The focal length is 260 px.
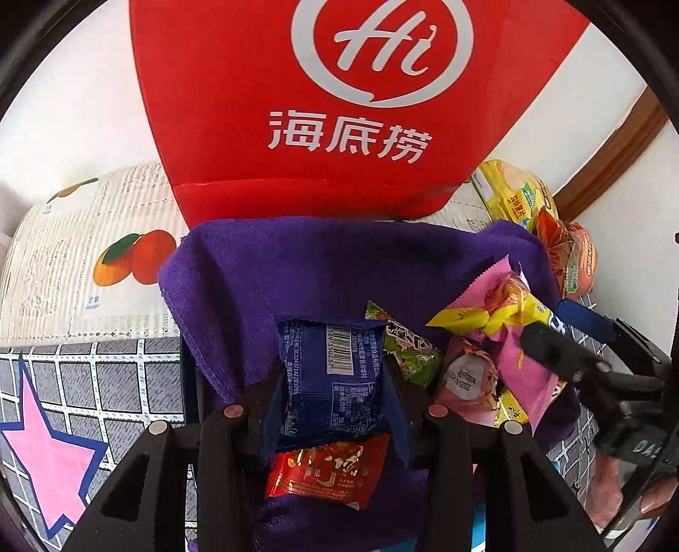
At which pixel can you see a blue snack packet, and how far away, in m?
(331, 377), 0.103 m

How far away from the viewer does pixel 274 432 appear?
0.080 meters

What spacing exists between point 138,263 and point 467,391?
0.795 ft

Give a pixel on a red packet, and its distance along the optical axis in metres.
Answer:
(326,471), 0.117 metres

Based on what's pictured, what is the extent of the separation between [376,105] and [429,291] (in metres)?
0.141

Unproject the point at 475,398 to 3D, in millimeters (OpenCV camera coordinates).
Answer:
(79, 58, 122)

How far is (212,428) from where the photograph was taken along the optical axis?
65mm

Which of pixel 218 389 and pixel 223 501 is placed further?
pixel 218 389

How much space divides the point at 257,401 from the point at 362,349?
2.02 inches

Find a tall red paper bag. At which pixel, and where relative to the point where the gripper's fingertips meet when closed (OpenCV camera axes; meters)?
[339, 106], offset (0.003, -0.130, -0.024)

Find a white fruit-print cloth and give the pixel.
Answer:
[84, 254]

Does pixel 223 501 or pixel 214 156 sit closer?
pixel 223 501

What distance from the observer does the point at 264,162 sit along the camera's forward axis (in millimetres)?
137

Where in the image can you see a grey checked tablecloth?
[84,381]

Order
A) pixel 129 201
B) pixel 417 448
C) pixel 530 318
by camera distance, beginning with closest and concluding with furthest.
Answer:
1. pixel 417 448
2. pixel 530 318
3. pixel 129 201

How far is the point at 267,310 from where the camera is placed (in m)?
0.164

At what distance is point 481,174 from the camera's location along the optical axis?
0.880ft

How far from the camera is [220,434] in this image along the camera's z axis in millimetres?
63

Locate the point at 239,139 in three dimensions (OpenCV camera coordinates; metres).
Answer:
(-0.051, -0.084, 0.116)

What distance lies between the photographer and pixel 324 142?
13.0 centimetres

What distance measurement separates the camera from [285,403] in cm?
9.6

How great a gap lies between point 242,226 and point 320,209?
61mm

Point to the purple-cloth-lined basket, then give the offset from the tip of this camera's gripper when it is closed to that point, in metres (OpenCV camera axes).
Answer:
[297,263], offset (-0.023, -0.055, 0.035)
